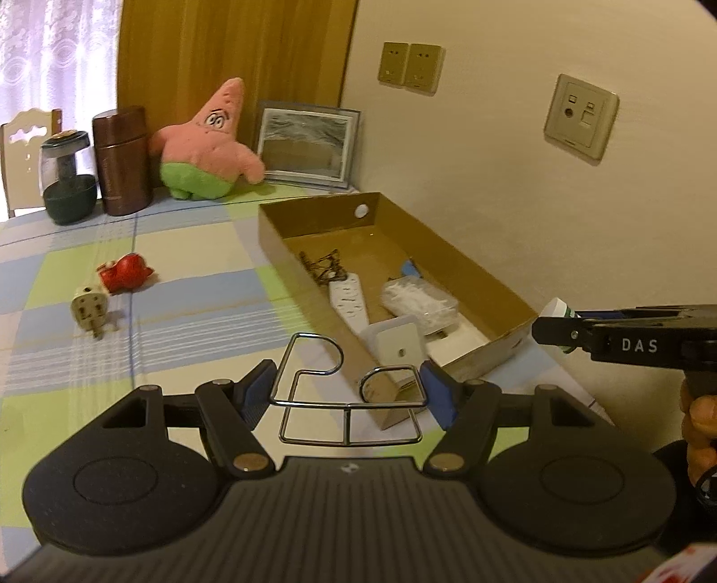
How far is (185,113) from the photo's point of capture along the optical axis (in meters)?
0.56

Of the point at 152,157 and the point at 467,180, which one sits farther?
the point at 152,157

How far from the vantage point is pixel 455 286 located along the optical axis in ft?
1.46

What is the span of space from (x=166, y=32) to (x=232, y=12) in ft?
0.45

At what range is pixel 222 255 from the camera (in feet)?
1.50

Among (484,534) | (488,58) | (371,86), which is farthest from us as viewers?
(371,86)

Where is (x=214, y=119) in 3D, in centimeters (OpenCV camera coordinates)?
(-25.4, -31.2, 54.0)

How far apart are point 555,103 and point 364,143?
0.43 metres

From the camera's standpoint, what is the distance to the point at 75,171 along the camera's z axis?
448 millimetres

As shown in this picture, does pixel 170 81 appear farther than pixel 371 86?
No

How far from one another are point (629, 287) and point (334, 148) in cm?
58.7

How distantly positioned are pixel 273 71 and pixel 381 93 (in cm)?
23.5

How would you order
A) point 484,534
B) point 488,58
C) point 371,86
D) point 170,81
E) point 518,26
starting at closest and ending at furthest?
point 484,534 < point 518,26 < point 488,58 < point 170,81 < point 371,86

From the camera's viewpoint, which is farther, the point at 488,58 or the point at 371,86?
the point at 371,86

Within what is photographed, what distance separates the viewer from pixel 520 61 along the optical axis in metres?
0.32

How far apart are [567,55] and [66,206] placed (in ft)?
2.65

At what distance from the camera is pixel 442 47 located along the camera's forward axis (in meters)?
0.42

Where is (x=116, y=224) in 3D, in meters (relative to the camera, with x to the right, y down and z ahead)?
(-0.412, -0.107, 0.484)

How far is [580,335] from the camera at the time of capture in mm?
165

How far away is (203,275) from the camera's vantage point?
16.30 inches

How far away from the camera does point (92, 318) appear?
297 millimetres

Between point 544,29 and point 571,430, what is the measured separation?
0.46 meters

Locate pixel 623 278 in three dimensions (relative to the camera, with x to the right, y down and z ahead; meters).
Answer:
(0.308, -0.007, 0.284)
